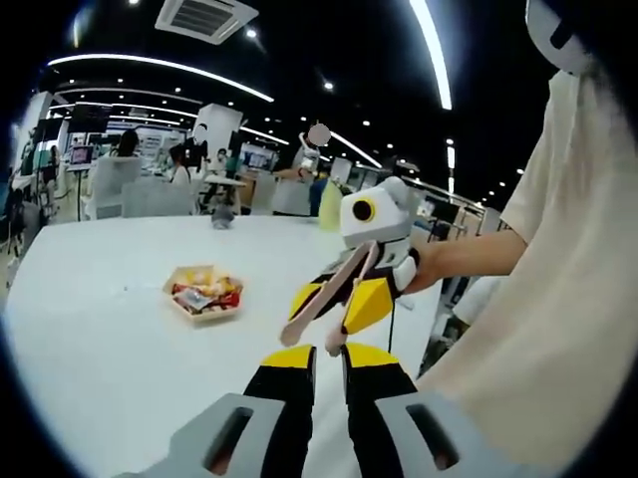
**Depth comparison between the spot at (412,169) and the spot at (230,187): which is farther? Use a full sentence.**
In this photo, of the spot at (412,169) and the spot at (230,187), the more distant one is the spot at (412,169).

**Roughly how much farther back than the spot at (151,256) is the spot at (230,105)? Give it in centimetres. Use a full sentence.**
Seen from the camera, the spot at (230,105) lies further off than the spot at (151,256) by about 370 cm.

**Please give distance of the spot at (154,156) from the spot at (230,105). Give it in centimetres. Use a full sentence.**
The 3D distance between the spot at (154,156) and the spot at (230,105) comes to 242 cm.

